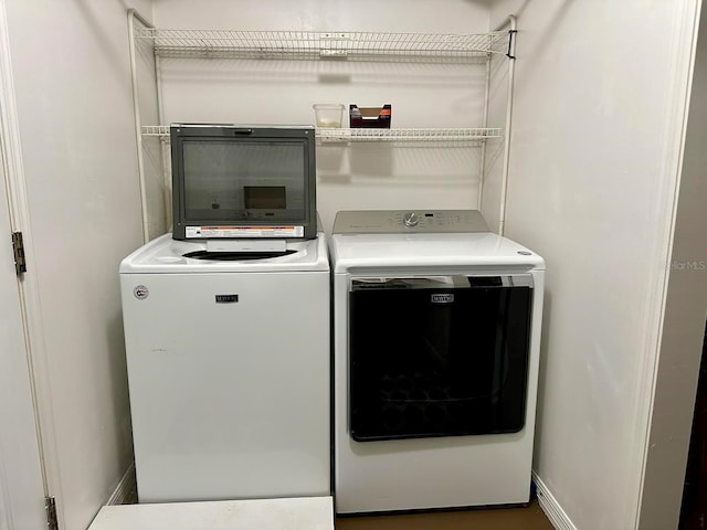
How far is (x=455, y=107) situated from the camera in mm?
2580

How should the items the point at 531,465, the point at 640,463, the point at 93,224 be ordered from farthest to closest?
1. the point at 531,465
2. the point at 93,224
3. the point at 640,463

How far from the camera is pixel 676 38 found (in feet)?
3.95

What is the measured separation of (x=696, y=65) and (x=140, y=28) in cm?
212

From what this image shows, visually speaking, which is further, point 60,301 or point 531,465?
point 531,465

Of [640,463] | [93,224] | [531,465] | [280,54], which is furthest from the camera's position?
[280,54]

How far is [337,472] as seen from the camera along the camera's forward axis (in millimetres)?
1889

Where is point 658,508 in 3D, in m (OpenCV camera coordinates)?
(0.87, 0.70, 1.41)

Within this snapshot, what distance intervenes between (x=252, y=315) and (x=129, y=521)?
0.83m

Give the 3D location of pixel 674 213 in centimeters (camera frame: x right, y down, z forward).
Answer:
(81, -13, 125)

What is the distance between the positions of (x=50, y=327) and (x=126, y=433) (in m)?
0.78

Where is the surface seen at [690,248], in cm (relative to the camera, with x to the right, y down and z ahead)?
(87, -4, 127)

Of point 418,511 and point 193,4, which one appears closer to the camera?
point 418,511

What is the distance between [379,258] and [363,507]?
3.23ft

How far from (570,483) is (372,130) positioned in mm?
1665

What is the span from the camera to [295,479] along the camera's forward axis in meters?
1.90

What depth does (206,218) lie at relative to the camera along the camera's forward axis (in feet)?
6.72

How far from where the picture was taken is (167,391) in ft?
5.84

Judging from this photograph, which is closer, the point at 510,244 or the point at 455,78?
the point at 510,244

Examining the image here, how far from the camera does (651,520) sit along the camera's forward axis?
4.66ft

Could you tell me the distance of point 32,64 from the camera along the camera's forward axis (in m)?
1.39

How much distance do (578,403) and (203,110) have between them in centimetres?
213

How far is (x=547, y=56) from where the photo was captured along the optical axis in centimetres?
190
